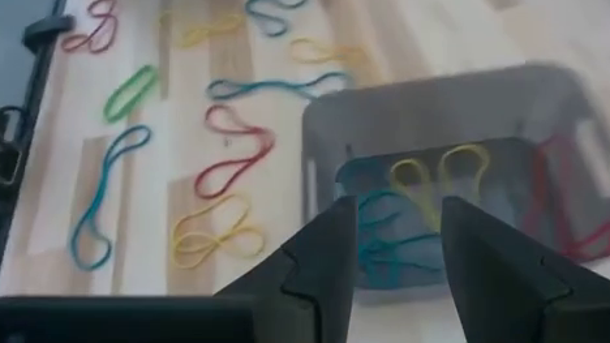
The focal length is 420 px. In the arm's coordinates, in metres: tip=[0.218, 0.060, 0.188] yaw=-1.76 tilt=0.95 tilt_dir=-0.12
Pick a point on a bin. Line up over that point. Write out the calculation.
Bin: pixel (437, 97)
Going straight down, the gripper lands at: (408, 338)
Gap right in the picture: about 0.031 m
Gap up in the picture: about 0.155 m
Picture right, in the arm's axes = (cos(yaw), sin(yaw)) = (cos(-1.76), sin(-1.76)) = (-0.188, -0.982)
Picture up, in the arm's axes = (-sin(yaw), cos(yaw)) = (0.982, -0.188)
Move = gap right * picture right + gap up * picture up = 0.031 * (-0.188, -0.982) + 0.155 * (0.982, -0.188) = (0.146, -0.060) m
Goal = tip + move = (0.218, 0.060) + (0.146, -0.060) = (0.364, 0.000) m
Length of the move = sqrt(0.146^2 + (-0.060)^2) = 0.158 m
Lined up to begin with (within 0.02 m)? 0.158 >= 0.02, so no
